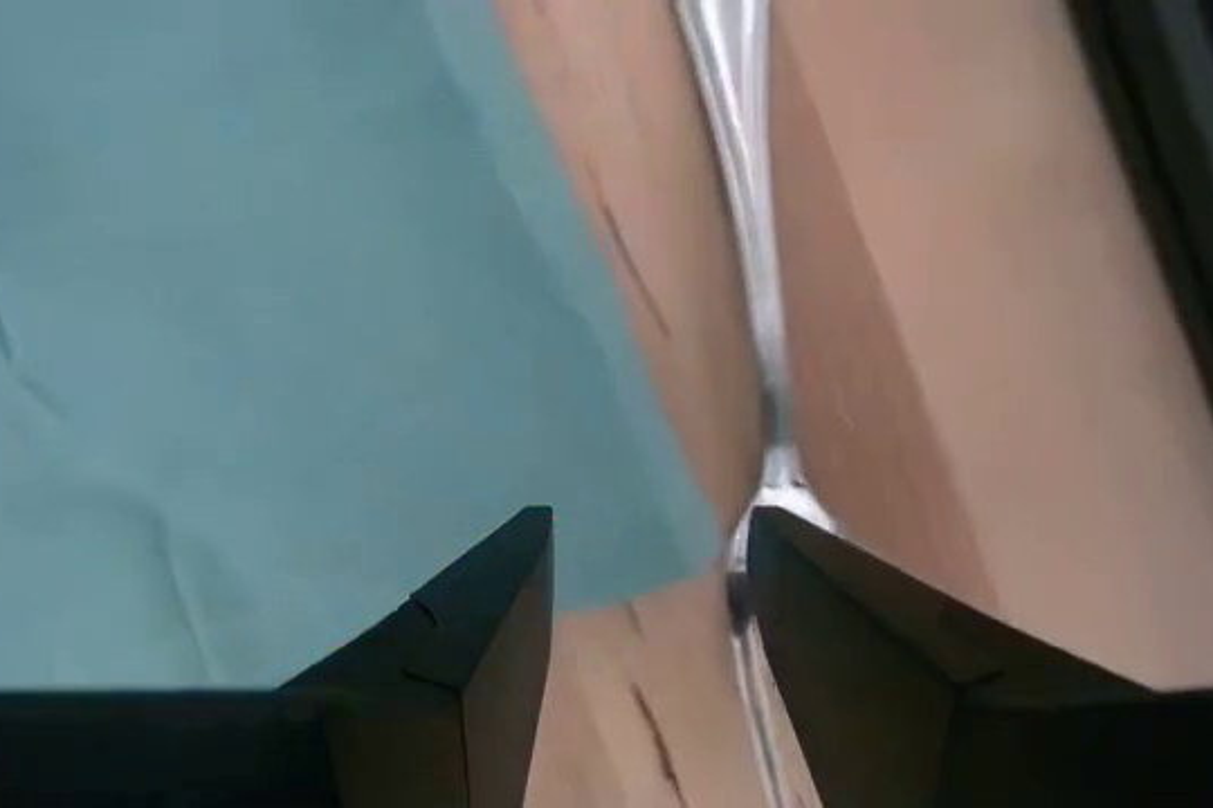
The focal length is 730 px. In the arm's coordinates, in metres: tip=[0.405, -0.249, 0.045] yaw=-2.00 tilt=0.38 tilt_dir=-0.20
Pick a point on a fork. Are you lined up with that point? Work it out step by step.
Fork: pixel (778, 425)
Going straight down, the gripper lands at: (649, 496)
Offset right in the picture ≈ 0.026 m
Offset up in the picture ≈ 0.015 m
Picture right, in the arm's axes = (cos(yaw), sin(yaw)) = (cos(-2.00), sin(-2.00)) = (-0.416, -0.909)
Picture up, in the arm's axes = (-sin(yaw), cos(yaw)) = (0.909, -0.416)
Move = offset right × picture right + offset up × picture up = 0.026 × (-0.416, -0.909) + 0.015 × (0.909, -0.416) = (0.003, -0.030) m
Goal = tip + move = (0.405, -0.249) + (0.003, -0.030) = (0.408, -0.279) m
Distance to move = √(0.003² + (-0.030)²) = 0.030 m
Lined up (within 0.02 m)? 0.030 ≥ 0.02, so no
